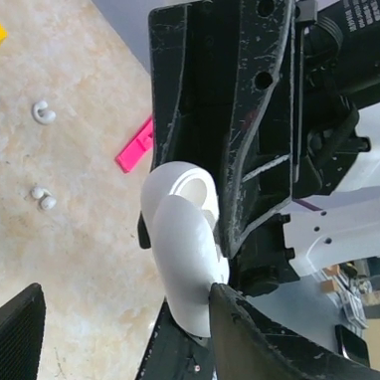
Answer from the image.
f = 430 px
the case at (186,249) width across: 2.2 cm
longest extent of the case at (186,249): 6.6 cm
